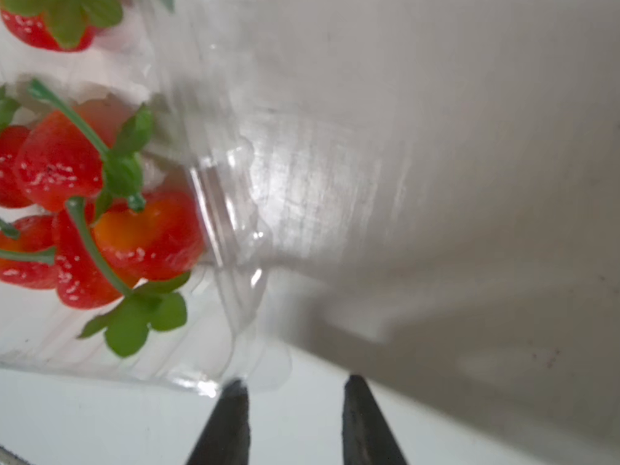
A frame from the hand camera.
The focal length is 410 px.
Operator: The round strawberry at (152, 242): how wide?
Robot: Approximately 0.6 in
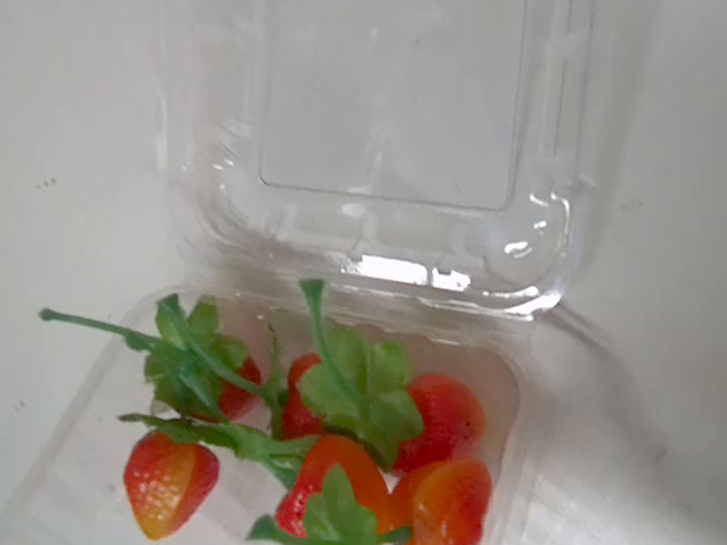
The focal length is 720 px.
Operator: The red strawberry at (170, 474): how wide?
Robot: Approximately 0.7 in
